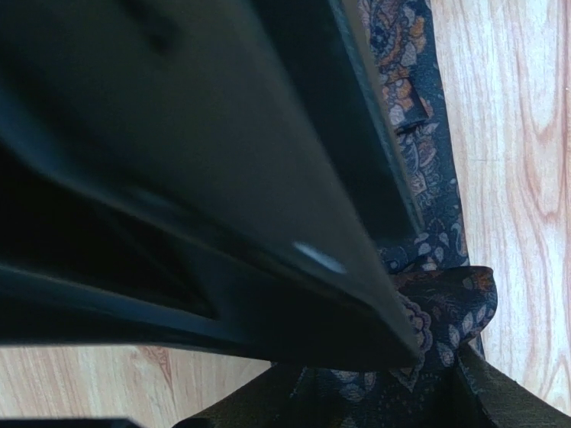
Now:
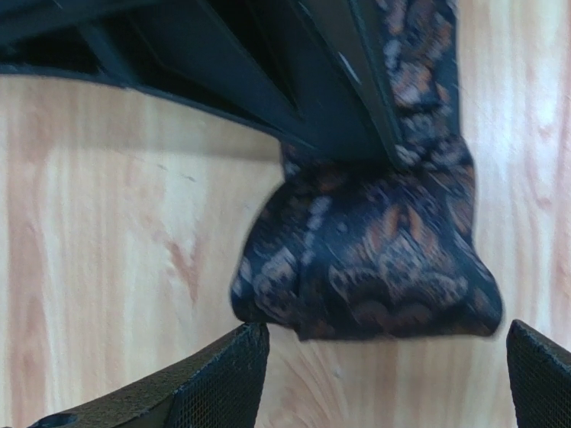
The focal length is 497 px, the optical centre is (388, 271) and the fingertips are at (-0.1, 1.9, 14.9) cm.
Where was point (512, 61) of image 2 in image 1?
[498, 55]
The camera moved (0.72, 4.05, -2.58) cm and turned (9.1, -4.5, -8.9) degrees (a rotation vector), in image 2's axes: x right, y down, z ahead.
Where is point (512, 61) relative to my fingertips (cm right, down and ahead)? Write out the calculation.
Match in image 1: (498, 55)
Lens distortion: small
Without the rotation = (498, 55) rotated by (-9.1, 4.5, 8.9) degrees = (558, 161)
Shift in y = 161 − 61 = 100 px
Pixels from centre = 161 − 271 = -110 px
Depth = (focal length × move down − pixels from centre × move ahead) ÷ shift = (497 × 4.05 − (-110) × (-2.58)) ÷ 100 = (2012.85 − 283.8) ÷ 100 = 1729.05 ÷ 100 = 17.3 cm
Right of the camera = (x − centre x) × depth ÷ focal length = (512 − 388) × 17.3 ÷ 497 = 4.3 cm
Down from the camera = (y − centre y) × depth ÷ focal length = (61 − 271) × 17.3 ÷ 497 = -7.3 cm
Offset = (right, down, depth) − fingertips = (4.3, -7.3, 17.3) − (-0.1, 1.9, 14.9) = (4.4, -9.2, 2.4) cm
Is that point where the fingertips would close? no
